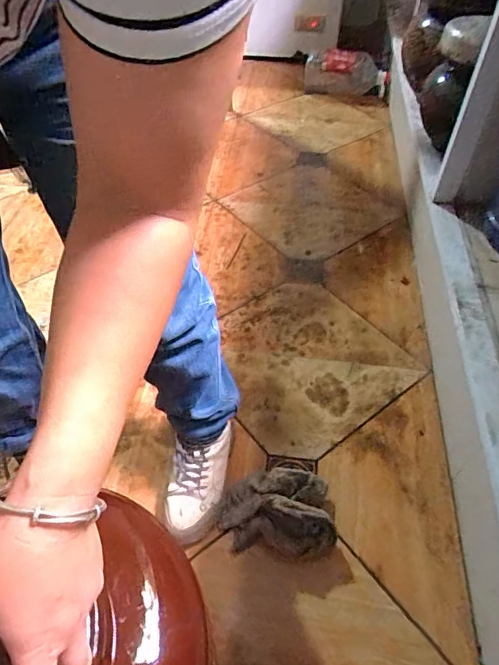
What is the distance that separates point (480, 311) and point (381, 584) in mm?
544

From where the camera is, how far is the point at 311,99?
218.4cm

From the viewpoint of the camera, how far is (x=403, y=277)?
134.7 centimetres

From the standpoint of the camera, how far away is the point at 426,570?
0.860m

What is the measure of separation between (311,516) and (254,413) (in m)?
0.293

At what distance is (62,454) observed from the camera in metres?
0.274

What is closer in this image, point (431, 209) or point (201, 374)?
point (201, 374)

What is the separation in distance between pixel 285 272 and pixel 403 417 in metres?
0.559

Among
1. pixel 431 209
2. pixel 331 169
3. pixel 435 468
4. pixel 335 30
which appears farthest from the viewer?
pixel 335 30

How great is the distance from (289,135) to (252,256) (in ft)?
3.041

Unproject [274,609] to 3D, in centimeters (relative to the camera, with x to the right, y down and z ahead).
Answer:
(4.1, 46.2, 79.5)

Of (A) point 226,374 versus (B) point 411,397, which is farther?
(B) point 411,397

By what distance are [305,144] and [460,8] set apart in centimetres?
79.1

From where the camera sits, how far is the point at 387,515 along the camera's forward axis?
0.921 meters

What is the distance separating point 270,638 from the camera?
0.772 m

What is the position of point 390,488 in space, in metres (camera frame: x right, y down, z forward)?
(0.273, 0.300, 0.924)

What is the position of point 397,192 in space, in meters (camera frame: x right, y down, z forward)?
(0.501, -0.474, 1.622)

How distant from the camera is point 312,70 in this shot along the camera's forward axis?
7.468 ft

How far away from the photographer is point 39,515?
0.258 m

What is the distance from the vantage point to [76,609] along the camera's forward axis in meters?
0.277

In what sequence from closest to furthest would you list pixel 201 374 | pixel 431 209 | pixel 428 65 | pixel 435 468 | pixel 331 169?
pixel 201 374 → pixel 435 468 → pixel 431 209 → pixel 428 65 → pixel 331 169

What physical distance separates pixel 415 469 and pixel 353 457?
0.478 ft

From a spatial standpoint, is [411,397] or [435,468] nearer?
[435,468]
